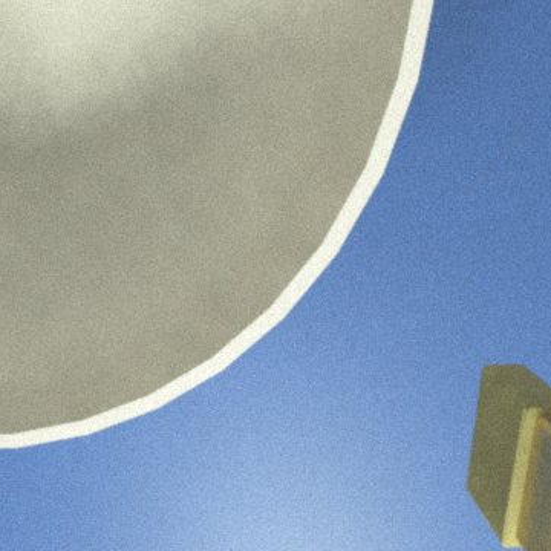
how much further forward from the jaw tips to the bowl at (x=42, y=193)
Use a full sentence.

Measured along the approach axis, the fingertips are short of the bowl at (x=42, y=193) by 54 millimetres.

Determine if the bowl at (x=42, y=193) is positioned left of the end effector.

yes

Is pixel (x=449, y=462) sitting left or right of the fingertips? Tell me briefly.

Measured against the claw, pixel (x=449, y=462) lies right.

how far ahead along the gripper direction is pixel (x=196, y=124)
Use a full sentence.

The axial distance from the jaws to pixel (x=196, y=124) is 50 millimetres.

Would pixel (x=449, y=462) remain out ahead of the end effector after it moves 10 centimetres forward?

no

